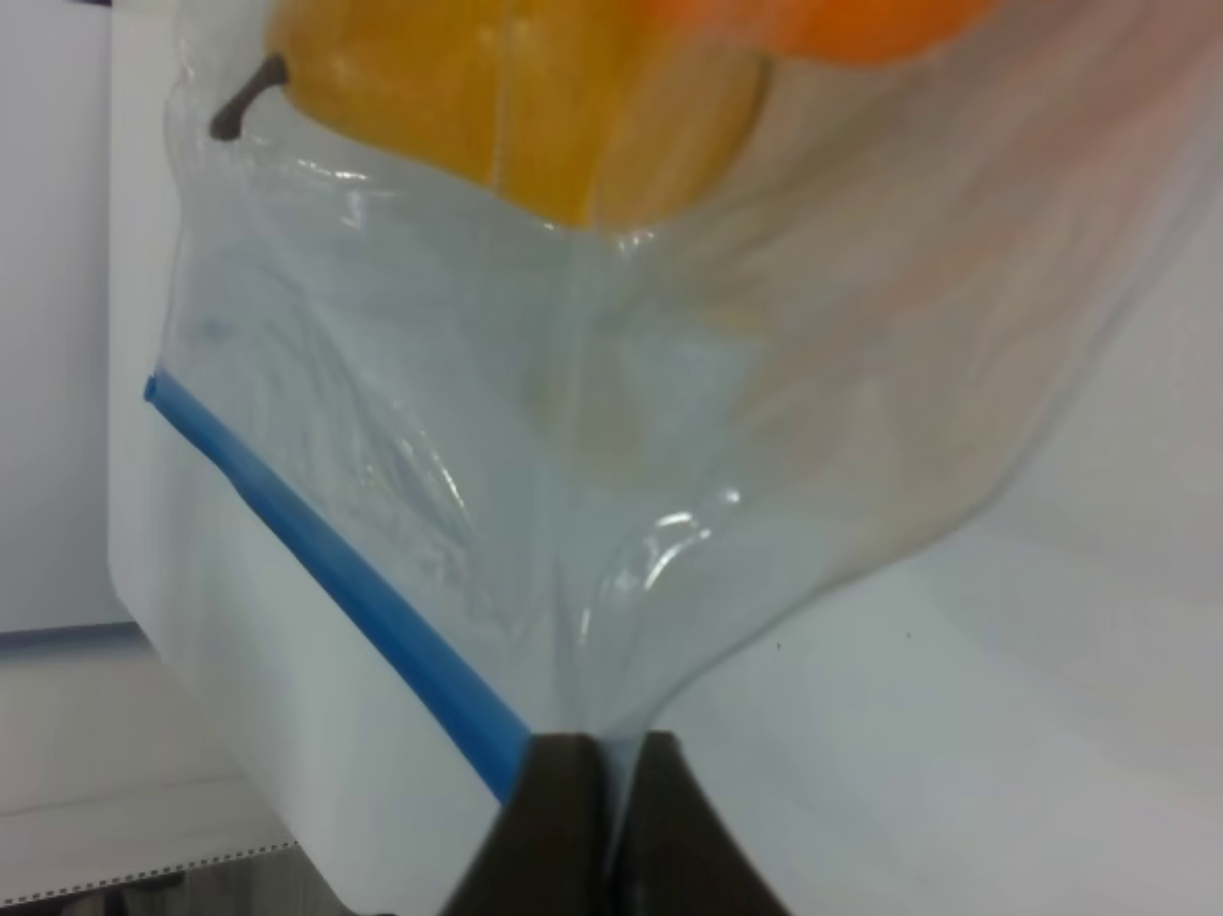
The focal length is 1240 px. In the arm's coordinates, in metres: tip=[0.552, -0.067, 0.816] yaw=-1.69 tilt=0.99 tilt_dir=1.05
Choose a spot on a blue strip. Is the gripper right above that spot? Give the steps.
Blue strip: at (332, 589)
Where the gripper would land: (1212, 682)
Error right in the picture ≈ -0.324 m
Error up in the picture ≈ -0.020 m (measured in the arm's xy plane; from this camera angle, the point appears above the landing spot)
Picture right, in the arm's axes = (cos(yaw), sin(yaw)) = (cos(-1.69), sin(-1.69)) = (-0.119, -0.993)
Picture up, in the arm's axes = (-sin(yaw), cos(yaw)) = (0.993, -0.119)
Move = error right × picture right + error up × picture up = -0.324 × (-0.119, -0.993) + (-0.020) × (0.993, -0.119) = (0.019, 0.324) m
Target = tip + move = (0.552, -0.067) + (0.019, 0.324) = (0.571, 0.257) m
Length of the move = √(0.019² + 0.324²) = 0.325 m
Lined up (within 0.02 m)? 0.325 ≥ 0.02, so no
